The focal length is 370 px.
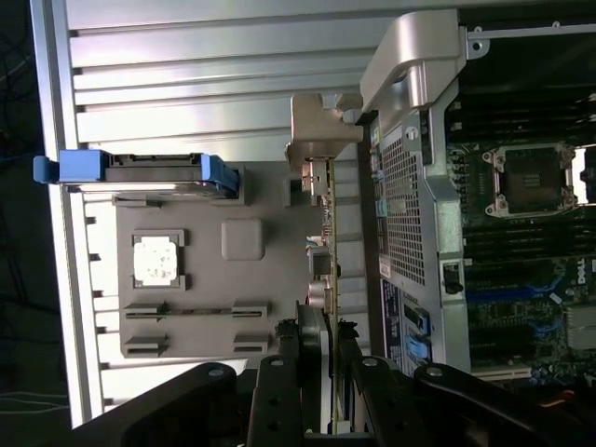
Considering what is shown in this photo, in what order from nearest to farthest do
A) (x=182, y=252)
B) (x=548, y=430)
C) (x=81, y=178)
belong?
(x=548, y=430)
(x=81, y=178)
(x=182, y=252)

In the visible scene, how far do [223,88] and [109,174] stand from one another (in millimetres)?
195

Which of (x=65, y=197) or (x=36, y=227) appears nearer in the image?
(x=65, y=197)

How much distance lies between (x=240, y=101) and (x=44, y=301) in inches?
47.77

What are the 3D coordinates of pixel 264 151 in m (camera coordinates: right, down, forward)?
(-0.035, -0.082, 0.393)

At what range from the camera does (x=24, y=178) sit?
122.9 centimetres

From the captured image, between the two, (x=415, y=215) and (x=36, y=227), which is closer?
(x=415, y=215)

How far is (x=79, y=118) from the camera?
0.391 metres

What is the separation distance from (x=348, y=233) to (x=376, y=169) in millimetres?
75

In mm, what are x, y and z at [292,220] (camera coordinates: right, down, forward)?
(-4, -8, 390)

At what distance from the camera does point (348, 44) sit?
1.276ft

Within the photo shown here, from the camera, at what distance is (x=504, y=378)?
0.376 metres

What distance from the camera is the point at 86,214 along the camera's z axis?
1.293 feet

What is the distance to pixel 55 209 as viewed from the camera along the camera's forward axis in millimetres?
390

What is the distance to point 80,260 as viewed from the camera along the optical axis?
0.394 m

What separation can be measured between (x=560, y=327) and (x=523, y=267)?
76 millimetres

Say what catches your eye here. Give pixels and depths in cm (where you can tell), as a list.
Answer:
- gpu (328, 243)
- holder (210, 279): 38.9 cm

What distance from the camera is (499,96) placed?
37.4 cm
